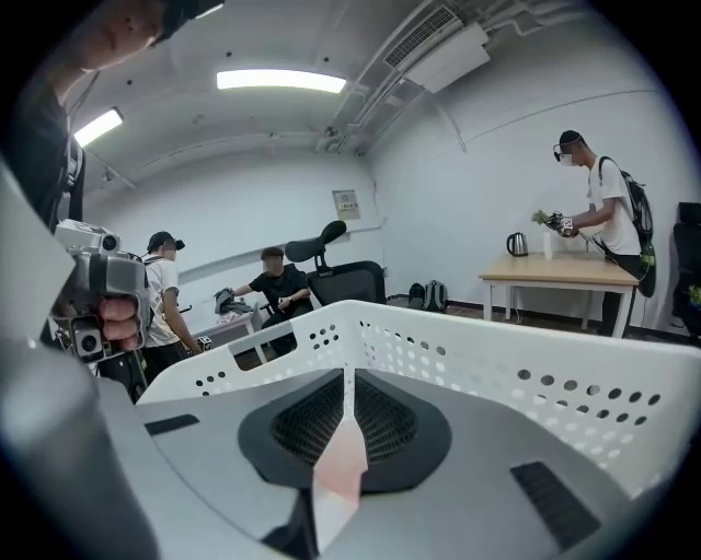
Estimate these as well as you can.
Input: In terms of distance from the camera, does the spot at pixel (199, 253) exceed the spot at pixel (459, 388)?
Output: Yes
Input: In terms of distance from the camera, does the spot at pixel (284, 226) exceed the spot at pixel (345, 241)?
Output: No
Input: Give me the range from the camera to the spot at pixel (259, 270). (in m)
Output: 2.3
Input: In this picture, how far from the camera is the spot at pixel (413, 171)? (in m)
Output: 2.1
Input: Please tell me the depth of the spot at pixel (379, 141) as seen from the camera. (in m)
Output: 2.4
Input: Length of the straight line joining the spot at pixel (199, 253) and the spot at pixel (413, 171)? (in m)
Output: 3.4
